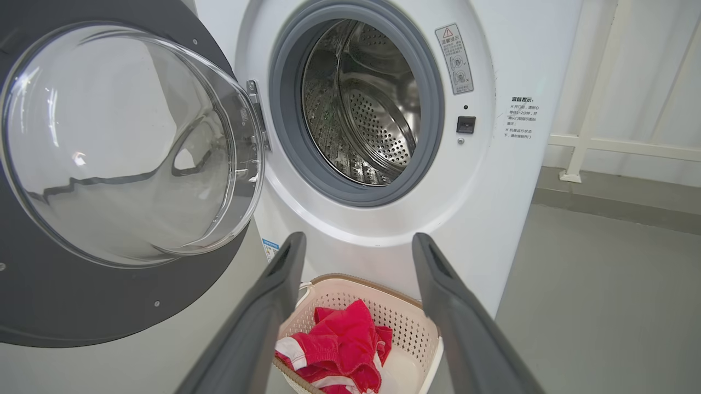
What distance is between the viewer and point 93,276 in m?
0.26

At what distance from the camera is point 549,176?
38.38 inches

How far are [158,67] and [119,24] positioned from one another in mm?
48

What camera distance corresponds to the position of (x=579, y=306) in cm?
59.3

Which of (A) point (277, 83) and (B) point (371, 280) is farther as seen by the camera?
(B) point (371, 280)

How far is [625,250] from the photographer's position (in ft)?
2.40

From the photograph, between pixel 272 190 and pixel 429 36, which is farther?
pixel 272 190

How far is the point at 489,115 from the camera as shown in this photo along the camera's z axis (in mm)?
323

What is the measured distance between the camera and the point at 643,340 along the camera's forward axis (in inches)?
19.88

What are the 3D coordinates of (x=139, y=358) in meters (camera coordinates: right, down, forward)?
(-0.451, 0.356, 0.569)

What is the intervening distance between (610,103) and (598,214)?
377 mm

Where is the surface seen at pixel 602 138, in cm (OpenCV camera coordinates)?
(87.3, -19.3, 89.0)

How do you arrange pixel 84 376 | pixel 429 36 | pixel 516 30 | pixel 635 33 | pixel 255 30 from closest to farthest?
pixel 516 30 → pixel 429 36 → pixel 255 30 → pixel 84 376 → pixel 635 33

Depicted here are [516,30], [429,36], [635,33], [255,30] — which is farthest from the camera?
[635,33]

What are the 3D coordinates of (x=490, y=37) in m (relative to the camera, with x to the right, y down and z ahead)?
(0.152, -0.167, 0.281)

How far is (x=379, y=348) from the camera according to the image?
0.50m

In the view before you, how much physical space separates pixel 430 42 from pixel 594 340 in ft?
2.14

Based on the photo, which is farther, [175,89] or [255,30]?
[255,30]

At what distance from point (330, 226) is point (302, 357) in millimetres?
249

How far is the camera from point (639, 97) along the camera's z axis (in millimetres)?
822

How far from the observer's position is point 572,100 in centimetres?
91.2

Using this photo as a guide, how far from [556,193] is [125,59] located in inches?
45.84

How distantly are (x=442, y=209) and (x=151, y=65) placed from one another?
1.352 ft
